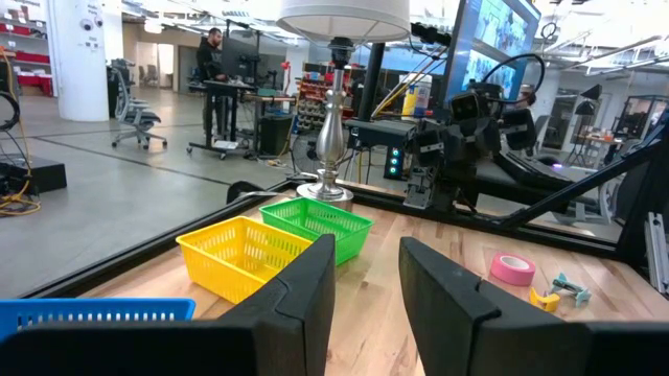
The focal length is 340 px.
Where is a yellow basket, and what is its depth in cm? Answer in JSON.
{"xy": [237, 252], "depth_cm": 50.4}
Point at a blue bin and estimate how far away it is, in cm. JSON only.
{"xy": [24, 312], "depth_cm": 28.2}
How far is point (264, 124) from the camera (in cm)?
386.8
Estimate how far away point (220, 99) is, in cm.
384.9
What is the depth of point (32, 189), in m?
2.563
